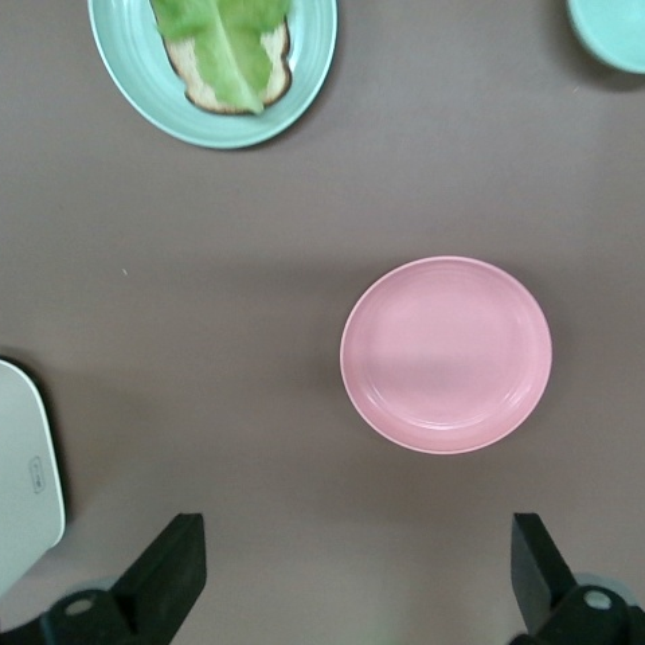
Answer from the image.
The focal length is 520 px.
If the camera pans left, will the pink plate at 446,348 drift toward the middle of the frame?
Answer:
No
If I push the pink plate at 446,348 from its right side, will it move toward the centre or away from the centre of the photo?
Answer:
Toward the centre
